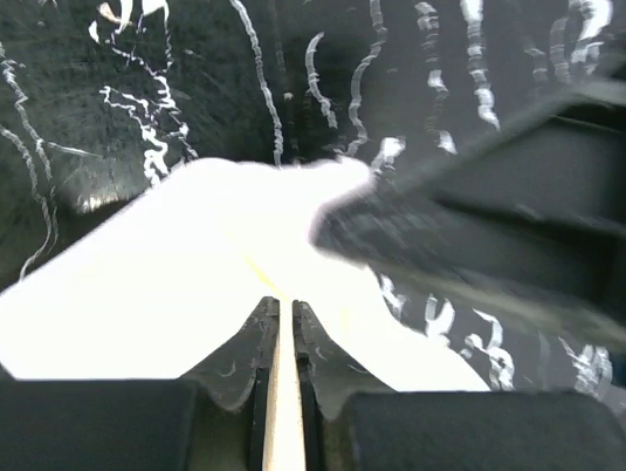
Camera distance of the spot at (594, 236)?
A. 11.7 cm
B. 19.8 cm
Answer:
A
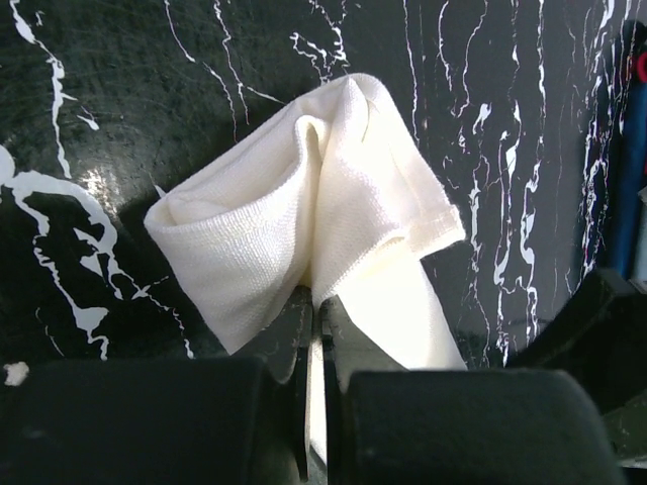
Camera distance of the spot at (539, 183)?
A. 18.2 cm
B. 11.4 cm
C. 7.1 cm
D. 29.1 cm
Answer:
D
